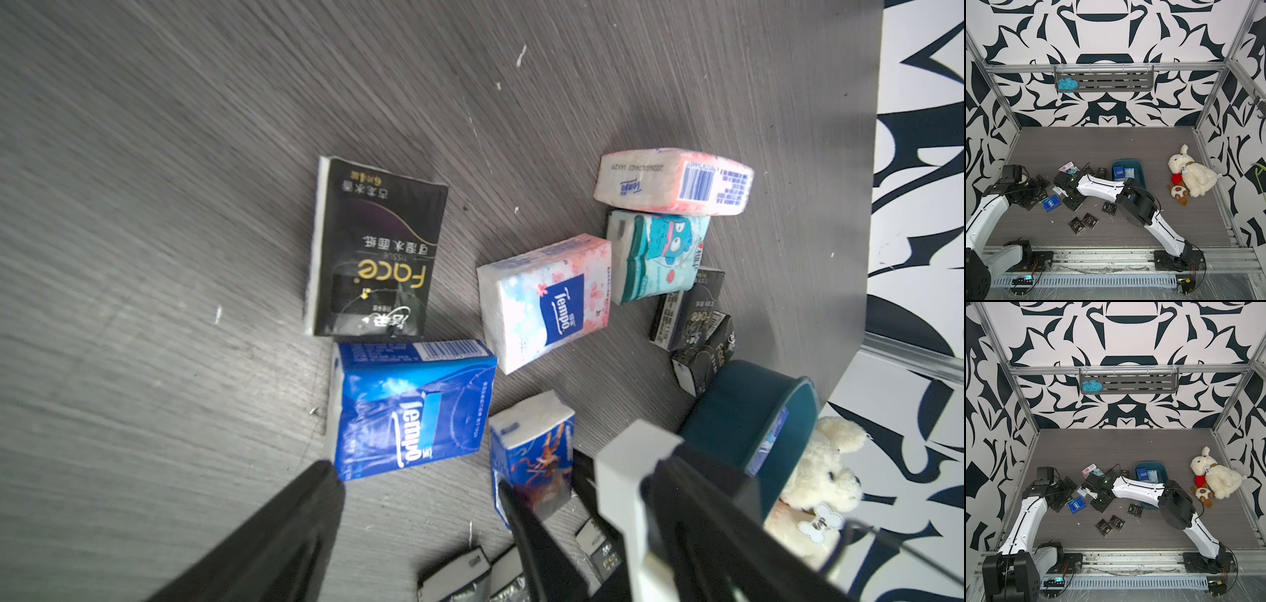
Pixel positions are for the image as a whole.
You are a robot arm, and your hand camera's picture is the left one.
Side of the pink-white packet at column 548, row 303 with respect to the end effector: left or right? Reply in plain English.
The pink-white packet at column 548, row 303 lies to the gripper's right.
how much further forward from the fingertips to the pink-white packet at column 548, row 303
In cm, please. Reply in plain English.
The remaining forward travel before the fingers are even with the pink-white packet at column 548, row 303 is 8.9 cm.
